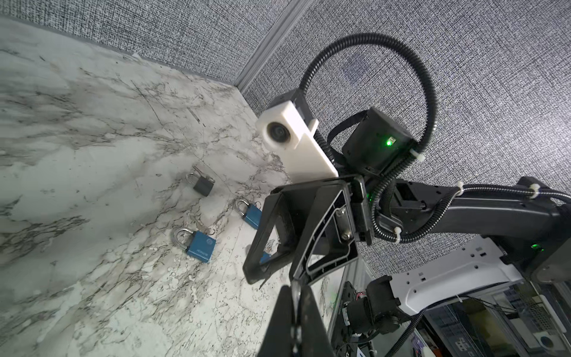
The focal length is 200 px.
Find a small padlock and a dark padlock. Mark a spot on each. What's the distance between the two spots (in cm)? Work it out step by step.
Small padlock: pixel (199, 249), depth ≈ 30.3 cm
Dark padlock: pixel (201, 181), depth ≈ 37.9 cm
Difference across the image ≈ 10.2 cm
Depth difference = 37.9 - 30.3 = 7.6 cm
Straight-line distance = sqrt(difference across the image^2 + depth difference^2) = sqrt(10.2^2 + 7.6^2) = 12.7 cm
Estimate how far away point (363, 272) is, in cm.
69.2
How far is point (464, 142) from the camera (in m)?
0.581
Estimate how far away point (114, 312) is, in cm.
21.3
